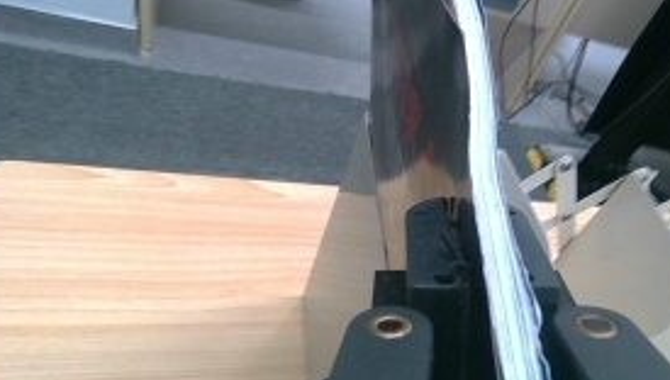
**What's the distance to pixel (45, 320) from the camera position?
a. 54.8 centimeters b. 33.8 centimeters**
b

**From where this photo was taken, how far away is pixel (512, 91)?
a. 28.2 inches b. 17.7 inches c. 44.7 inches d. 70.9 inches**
d

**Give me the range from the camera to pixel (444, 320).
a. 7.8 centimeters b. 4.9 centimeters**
a

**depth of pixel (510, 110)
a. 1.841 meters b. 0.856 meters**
a

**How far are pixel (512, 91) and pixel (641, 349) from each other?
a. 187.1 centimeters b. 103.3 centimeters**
a

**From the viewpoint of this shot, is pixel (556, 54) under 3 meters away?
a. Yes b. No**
a

